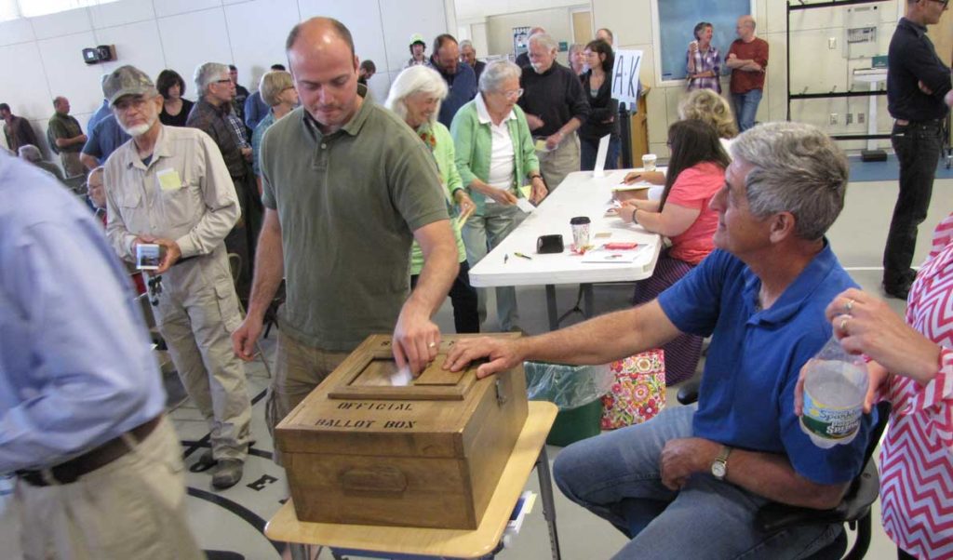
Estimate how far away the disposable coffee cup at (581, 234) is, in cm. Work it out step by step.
Opposite edges: (580, 216), (580, 253)
Physical span ≈ 16.4 cm
Span in pixels = 253 - 216 = 37 px
Focal length ≈ 710 px
Depth = focal length · physical span / span in pixels = 710 · 16.4 / 37 = 314.7 cm
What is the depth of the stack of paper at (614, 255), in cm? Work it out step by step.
Opposite edges: (583, 255), (644, 253)
Physical span ≈ 25.2 cm
Span in pixels = √((644 - 583)² + (255 - 253)²) = 61 px
Depth = focal length · physical span / span in pixels = 710 · 25.2 / 61 = 293.3 cm
